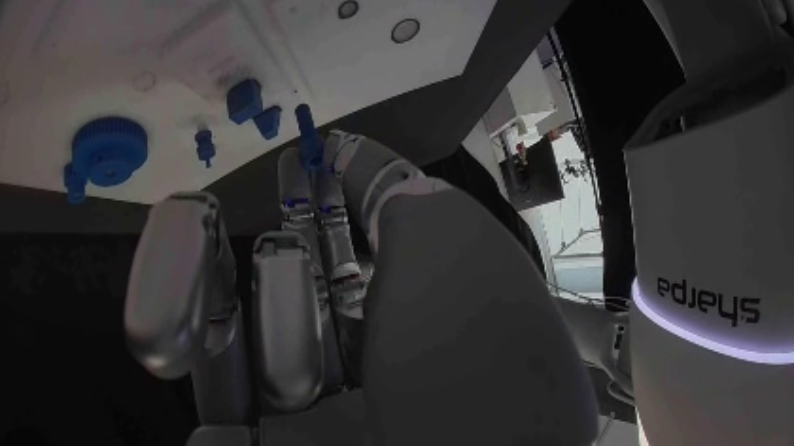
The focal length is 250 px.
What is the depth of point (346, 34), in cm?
14.7
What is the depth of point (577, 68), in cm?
91.4
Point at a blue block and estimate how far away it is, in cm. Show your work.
Pixel: (244, 99)
Edges: (244, 80), (244, 121)
Apparent span = 121 - 80 = 41 px
True span ≈ 2.3 cm
Depth = focal length × true span / apparent span = 250 × 2.3 / 41 = 14.0 cm
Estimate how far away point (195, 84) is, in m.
0.120
